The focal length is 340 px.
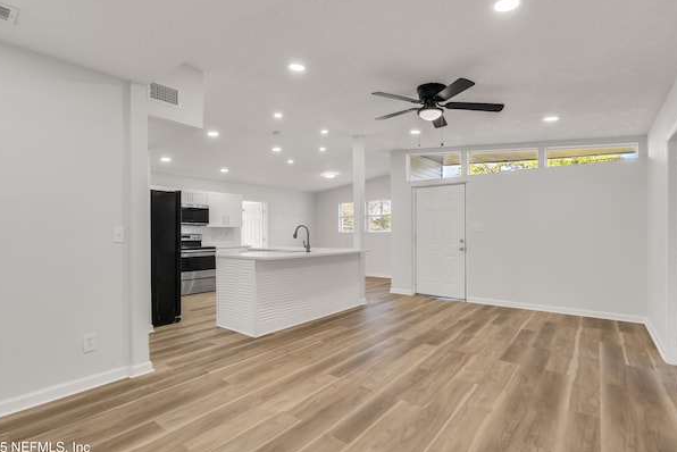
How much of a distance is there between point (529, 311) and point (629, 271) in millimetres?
1369

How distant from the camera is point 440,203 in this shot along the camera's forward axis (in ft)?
20.8

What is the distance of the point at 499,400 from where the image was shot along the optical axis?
8.23 ft

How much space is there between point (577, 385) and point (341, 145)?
4918 millimetres

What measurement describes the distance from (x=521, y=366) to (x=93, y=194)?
3.96m

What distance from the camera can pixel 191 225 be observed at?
769 centimetres

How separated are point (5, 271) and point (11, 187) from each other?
571mm

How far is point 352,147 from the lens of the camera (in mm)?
6294

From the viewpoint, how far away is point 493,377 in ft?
9.53

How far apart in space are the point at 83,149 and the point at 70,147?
0.08m

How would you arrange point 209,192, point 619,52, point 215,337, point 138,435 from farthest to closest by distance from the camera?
point 209,192 → point 215,337 → point 619,52 → point 138,435

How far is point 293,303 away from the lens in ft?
14.5

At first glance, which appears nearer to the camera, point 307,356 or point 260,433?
point 260,433

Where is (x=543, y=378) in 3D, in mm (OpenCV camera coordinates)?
(1716, 1283, 2902)

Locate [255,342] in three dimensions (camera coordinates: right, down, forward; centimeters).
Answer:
(-93, 129, 374)

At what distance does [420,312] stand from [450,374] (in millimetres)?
2227

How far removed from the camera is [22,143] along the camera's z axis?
231 cm

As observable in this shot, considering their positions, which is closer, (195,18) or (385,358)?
(195,18)

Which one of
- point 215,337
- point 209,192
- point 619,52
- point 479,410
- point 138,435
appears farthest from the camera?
point 209,192

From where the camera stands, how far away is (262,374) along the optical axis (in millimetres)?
2904

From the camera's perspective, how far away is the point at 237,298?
4.13 metres

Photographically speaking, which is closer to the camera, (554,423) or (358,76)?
(554,423)

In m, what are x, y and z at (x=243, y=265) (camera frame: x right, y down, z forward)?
(-1.15, 0.47, 4.08)
